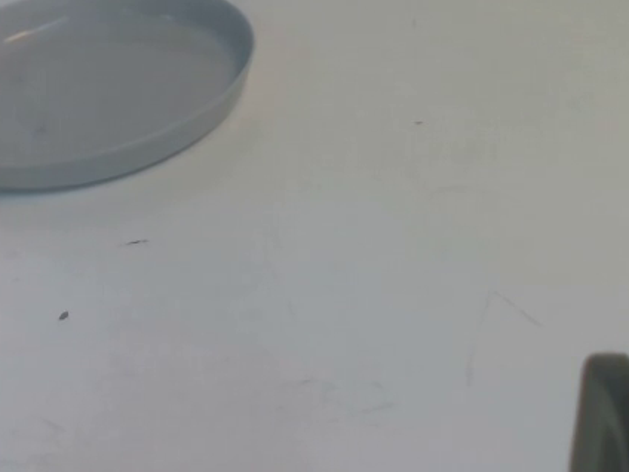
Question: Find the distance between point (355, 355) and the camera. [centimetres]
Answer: Approximately 31.2 centimetres

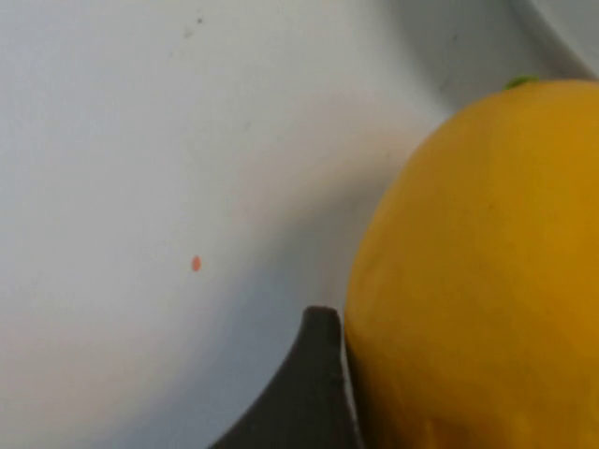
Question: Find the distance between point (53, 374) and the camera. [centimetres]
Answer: Approximately 13.9 centimetres

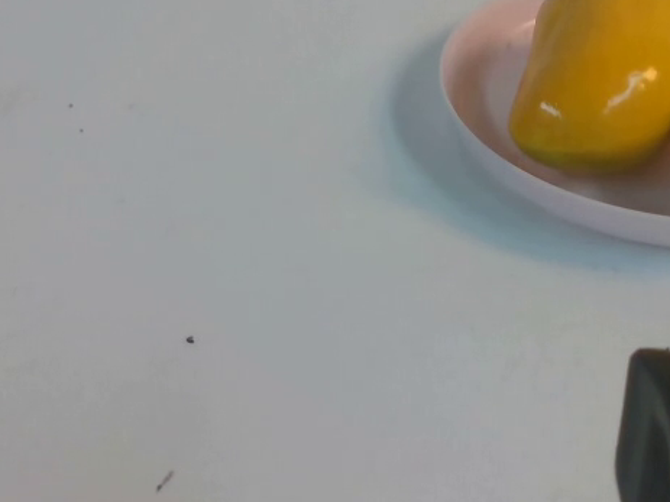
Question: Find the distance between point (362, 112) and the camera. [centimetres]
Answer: Approximately 37.7 centimetres

